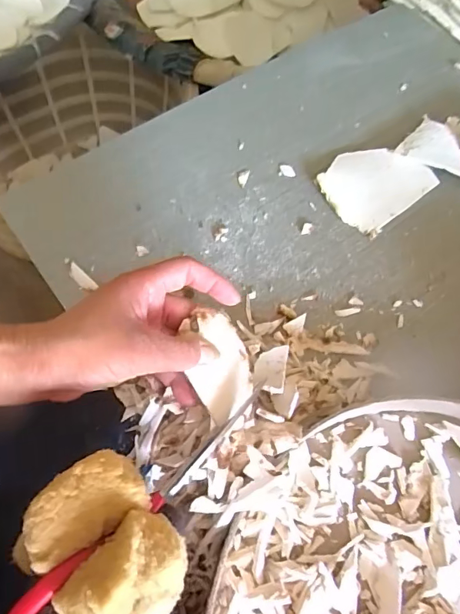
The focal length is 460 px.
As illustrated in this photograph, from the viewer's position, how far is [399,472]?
0.341m

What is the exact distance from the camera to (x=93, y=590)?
0.608ft

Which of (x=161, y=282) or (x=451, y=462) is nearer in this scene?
(x=161, y=282)

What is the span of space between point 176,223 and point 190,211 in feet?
0.064

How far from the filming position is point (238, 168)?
47.8cm

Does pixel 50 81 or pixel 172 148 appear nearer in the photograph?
pixel 172 148

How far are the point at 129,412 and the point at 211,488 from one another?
0.312 feet

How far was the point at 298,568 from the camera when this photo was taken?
0.299m

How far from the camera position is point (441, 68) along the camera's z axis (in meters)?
0.561

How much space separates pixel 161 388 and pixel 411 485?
0.653ft

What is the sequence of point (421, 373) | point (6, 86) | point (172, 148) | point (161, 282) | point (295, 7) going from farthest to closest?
point (6, 86) → point (295, 7) → point (172, 148) → point (421, 373) → point (161, 282)

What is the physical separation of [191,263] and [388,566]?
244 millimetres

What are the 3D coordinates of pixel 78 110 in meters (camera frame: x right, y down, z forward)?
(-0.386, -0.502, 1.164)

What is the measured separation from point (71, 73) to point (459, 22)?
2.868 feet

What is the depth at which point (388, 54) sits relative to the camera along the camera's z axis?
565 mm

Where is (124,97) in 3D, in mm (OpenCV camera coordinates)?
(-270, -534, 1162)

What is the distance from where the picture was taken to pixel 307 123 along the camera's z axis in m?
0.512

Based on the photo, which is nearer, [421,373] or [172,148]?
[421,373]

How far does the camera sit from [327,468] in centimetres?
33.8

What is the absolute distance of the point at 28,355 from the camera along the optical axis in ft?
0.808

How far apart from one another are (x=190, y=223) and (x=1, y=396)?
0.255 metres

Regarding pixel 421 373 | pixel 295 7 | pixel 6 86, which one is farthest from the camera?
pixel 6 86

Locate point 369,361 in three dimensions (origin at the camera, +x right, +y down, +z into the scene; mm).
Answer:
(119, 46, 389)
